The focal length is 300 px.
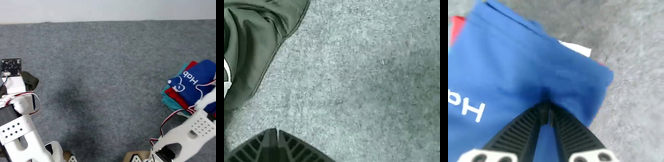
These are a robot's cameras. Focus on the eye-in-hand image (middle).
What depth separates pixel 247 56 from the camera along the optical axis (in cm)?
24.4

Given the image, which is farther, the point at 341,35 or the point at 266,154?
the point at 341,35

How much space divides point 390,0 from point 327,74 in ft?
0.267

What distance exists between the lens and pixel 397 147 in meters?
0.241

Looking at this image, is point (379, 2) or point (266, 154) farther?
point (379, 2)

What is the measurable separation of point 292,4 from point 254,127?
0.109 meters

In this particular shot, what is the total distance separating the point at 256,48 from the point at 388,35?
0.110 metres

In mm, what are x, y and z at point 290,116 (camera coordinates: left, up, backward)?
(35, -30, -248)

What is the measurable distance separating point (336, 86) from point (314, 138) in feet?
0.153

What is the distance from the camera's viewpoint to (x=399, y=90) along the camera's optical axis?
0.247 meters

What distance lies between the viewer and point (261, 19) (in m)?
0.237

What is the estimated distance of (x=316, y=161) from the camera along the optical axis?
10.9 cm

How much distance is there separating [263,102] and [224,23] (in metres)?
0.073

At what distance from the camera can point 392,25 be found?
255mm

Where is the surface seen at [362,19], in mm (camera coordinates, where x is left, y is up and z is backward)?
(-26, 52, -257)

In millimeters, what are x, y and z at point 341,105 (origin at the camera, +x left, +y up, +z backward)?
(-7, -21, -247)

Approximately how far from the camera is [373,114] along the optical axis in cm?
24.5

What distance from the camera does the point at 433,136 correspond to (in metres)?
0.241

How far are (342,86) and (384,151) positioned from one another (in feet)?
0.202

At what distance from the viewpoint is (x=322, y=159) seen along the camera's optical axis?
111mm

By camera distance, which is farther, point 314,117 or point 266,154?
point 314,117
